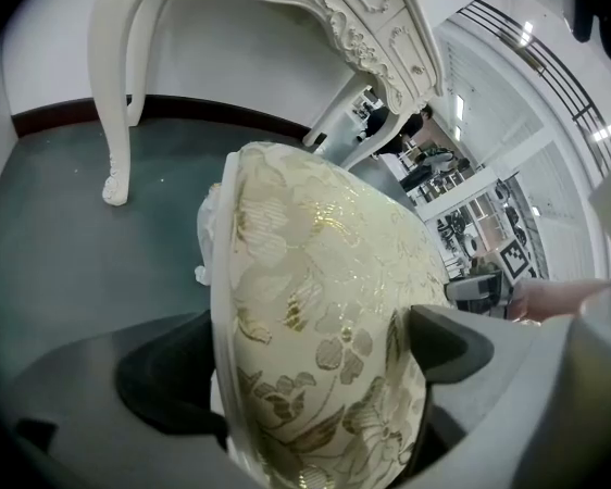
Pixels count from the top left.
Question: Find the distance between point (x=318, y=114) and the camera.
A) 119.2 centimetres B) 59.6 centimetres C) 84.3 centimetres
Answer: C)

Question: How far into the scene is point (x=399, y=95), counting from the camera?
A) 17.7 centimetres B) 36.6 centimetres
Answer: B)

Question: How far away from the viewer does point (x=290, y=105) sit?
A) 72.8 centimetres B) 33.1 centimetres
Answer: A)

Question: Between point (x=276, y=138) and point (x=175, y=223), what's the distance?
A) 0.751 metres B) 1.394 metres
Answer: A)

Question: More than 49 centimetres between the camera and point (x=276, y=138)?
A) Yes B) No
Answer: A)

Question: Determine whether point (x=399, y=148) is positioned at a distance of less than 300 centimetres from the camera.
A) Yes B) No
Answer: A)

